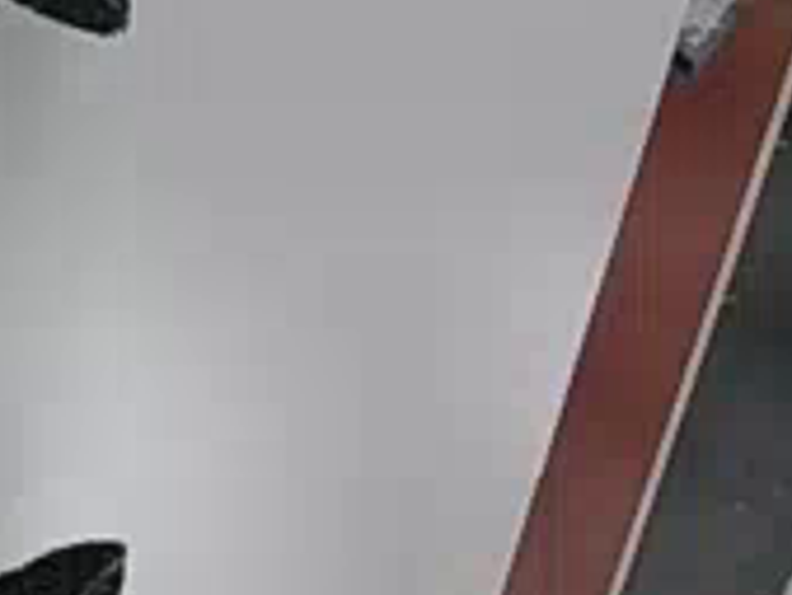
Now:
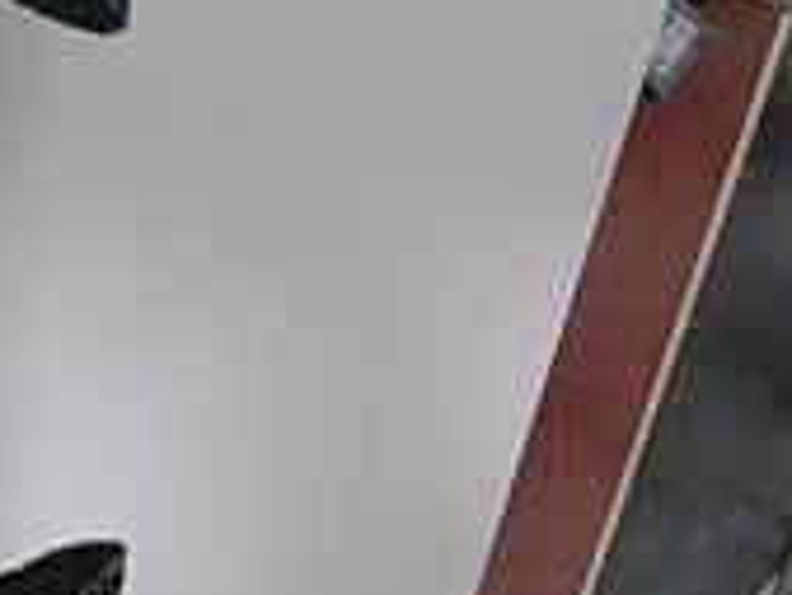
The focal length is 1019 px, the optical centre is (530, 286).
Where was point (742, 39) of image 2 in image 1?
[778, 9]
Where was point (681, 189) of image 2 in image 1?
[716, 164]
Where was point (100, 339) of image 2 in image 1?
[118, 271]
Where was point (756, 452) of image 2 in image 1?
out of view
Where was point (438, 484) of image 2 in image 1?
[476, 442]
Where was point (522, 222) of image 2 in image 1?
[562, 165]
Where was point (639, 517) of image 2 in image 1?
[675, 497]
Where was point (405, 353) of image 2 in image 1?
[441, 301]
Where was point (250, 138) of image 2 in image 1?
[275, 57]
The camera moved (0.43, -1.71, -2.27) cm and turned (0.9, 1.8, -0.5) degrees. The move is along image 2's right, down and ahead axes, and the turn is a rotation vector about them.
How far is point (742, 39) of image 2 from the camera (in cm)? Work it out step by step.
In image 1: (778, 9)
Lens distortion: small
Corrected for the turn = (778, 9) rotated by (-0.9, -1.8, 0.5) degrees = (746, 30)
Shift in y = 30 - 39 = -9 px, too small to triangulate
Depth ≈ 276.2 cm
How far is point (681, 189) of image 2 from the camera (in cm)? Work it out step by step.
In image 1: (716, 164)
Lens distortion: small
Corrected for the turn = (716, 164) rotated by (-0.9, -1.8, 0.5) degrees = (684, 182)
Shift in y = 182 - 189 = -7 px, too small to triangulate
Depth ≈ 279.8 cm
